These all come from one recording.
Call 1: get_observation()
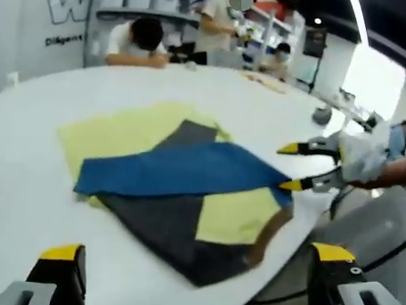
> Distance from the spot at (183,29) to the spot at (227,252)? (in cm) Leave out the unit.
303.3
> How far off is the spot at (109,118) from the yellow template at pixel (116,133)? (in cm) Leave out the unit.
8.0
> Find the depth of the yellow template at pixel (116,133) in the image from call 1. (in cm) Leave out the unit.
36.8
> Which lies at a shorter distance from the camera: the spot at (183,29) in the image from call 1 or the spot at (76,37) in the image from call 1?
spot at (76,37) in the image from call 1
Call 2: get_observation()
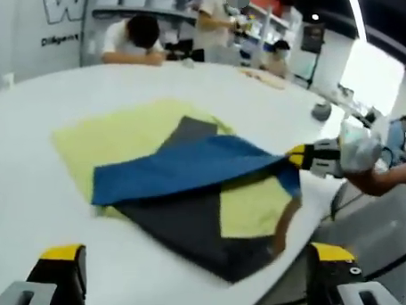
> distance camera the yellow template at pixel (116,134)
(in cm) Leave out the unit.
35.3
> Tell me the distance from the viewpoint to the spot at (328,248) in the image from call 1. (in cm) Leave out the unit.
8.5
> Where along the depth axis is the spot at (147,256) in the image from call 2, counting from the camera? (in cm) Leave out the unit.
17.9
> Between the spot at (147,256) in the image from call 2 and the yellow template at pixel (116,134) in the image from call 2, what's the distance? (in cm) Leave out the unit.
25.7
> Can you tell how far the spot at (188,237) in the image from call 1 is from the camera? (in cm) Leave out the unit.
21.2
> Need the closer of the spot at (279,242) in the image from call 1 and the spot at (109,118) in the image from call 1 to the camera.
spot at (279,242) in the image from call 1
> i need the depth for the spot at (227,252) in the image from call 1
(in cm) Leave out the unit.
20.5
